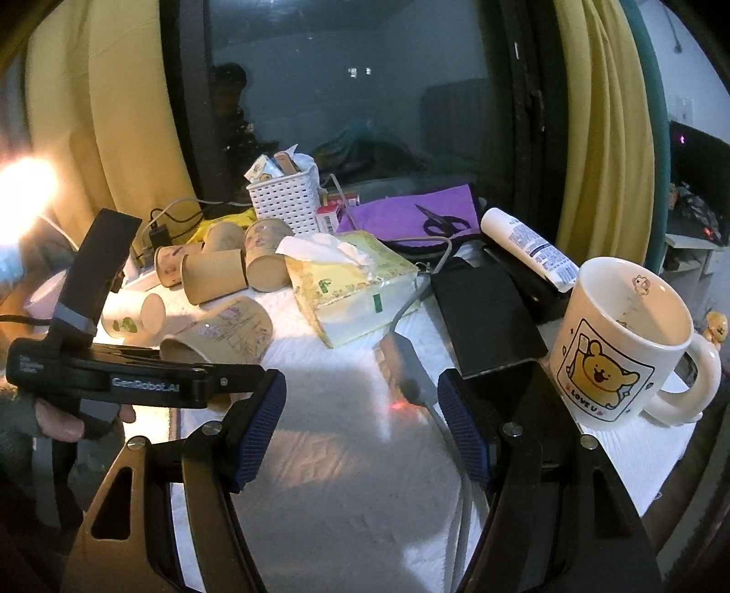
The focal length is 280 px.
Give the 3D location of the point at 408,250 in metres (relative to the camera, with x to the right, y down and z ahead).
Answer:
(0.051, -0.052, 0.303)

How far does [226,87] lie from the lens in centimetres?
39.3

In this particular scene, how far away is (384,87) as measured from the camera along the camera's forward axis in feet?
1.78

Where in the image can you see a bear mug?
[625, 342]

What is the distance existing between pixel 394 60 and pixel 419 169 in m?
0.32

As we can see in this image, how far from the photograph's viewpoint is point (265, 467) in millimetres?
153

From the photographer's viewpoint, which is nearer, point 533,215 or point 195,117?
point 195,117

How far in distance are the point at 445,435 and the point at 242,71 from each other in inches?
26.04

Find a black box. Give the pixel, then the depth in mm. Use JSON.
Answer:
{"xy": [484, 315], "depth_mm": 212}

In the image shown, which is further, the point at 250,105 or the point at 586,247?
the point at 586,247

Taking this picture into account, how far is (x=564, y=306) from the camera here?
20.3 centimetres

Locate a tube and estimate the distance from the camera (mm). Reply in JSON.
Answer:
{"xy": [529, 247], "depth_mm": 228}

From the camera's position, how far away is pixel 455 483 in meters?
0.13

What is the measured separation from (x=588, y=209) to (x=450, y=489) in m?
0.81

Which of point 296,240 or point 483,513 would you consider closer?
point 483,513

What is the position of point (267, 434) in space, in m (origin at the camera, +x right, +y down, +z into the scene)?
(-0.035, 0.050, 0.091)

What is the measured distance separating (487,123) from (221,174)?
793 mm

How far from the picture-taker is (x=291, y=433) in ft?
0.57

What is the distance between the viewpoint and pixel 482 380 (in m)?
0.17

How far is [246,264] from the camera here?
0.31 metres
